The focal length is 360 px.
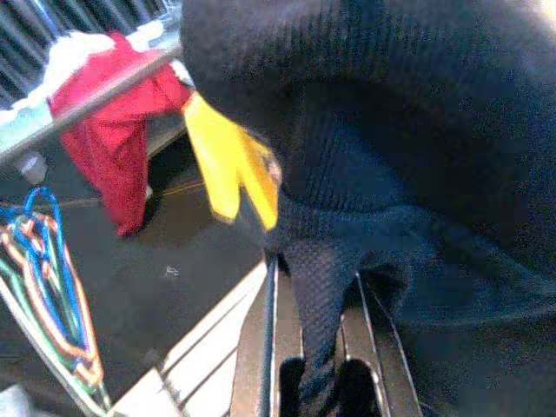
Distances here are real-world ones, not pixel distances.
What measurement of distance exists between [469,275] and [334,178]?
0.045 meters

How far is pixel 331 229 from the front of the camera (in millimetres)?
69

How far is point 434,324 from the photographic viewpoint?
95 mm

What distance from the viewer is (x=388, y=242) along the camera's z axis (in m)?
0.075

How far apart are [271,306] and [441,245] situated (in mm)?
41

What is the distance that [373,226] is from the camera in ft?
0.233

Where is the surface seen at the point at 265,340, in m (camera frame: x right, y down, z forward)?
(-0.003, 0.026, 0.067)

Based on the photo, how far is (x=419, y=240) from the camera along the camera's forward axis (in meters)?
0.079

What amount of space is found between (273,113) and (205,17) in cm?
2.1

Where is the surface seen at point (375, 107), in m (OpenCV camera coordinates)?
(0.016, -0.017, 0.061)

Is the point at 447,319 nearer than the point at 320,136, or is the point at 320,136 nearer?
the point at 320,136

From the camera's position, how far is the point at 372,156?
66mm

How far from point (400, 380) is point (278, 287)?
0.029 metres

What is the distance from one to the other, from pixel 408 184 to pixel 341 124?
0.066 feet

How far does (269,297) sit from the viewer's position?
7.4 cm

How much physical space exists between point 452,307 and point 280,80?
7.1 centimetres

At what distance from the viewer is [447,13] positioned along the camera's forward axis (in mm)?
52

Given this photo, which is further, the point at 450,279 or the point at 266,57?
the point at 450,279

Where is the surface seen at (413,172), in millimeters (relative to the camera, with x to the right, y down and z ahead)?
(26, -7, 70)

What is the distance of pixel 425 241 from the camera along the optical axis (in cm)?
7.9
